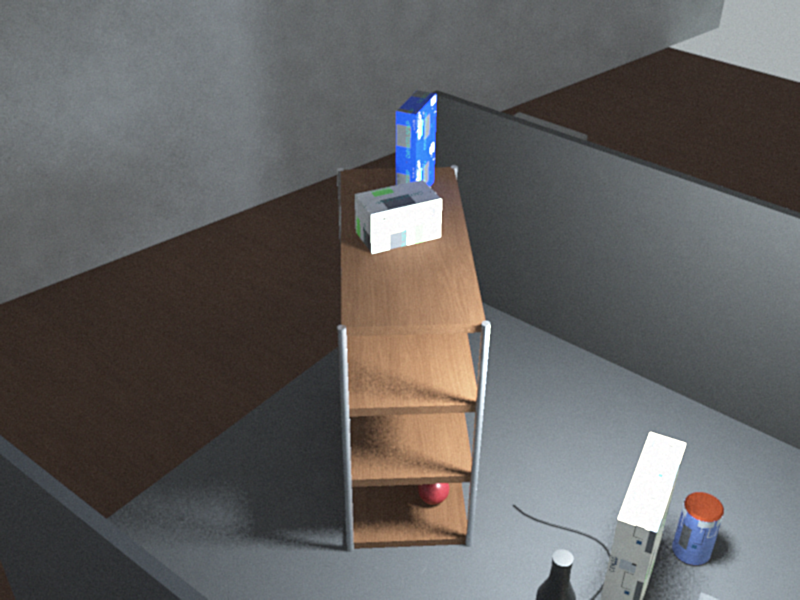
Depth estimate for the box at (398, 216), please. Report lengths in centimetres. 151 centimetres or so.
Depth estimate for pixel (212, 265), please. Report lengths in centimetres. 396 centimetres or so.
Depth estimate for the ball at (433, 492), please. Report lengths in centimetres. 171 centimetres or so.
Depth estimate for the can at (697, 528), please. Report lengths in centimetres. 160 centimetres or so.
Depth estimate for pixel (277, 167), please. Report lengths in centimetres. 432 centimetres or so.
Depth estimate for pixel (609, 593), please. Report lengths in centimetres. 148 centimetres or so.
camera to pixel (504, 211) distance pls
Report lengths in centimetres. Estimated at 208 centimetres.
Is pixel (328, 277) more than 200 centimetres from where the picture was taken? Yep.
